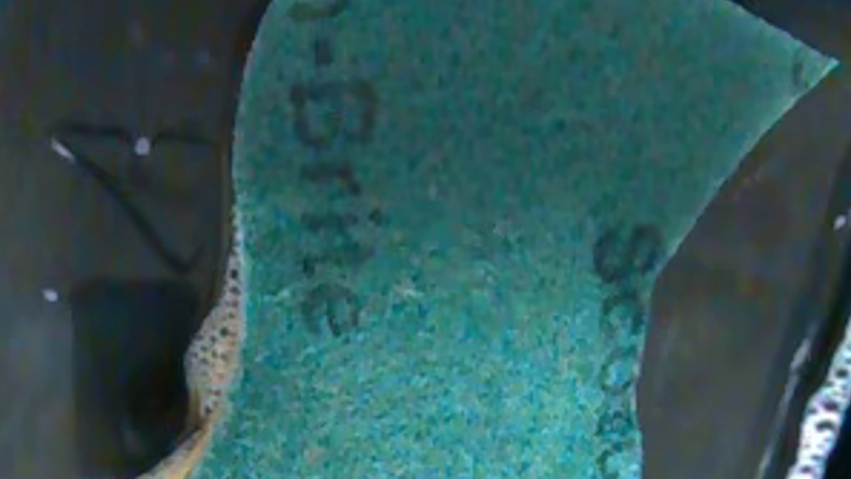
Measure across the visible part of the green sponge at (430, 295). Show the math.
True size ≈ 6.1 cm
Edge pixels: (240, 214), (635, 383)
Size in pixels = √((635 - 240)² + (383 - 214)²) = 430 px
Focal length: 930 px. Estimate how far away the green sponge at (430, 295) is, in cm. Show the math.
Depth = focal length × true size / size in pixels = 930 × 6.1 / 430 = 13.2 cm
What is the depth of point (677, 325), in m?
0.163
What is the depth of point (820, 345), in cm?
16.3
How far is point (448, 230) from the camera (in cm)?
12.5
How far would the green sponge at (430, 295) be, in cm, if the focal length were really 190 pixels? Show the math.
Depth = focal length × true size / size in pixels = 190 × 6.1 / 430 = 2.7 cm
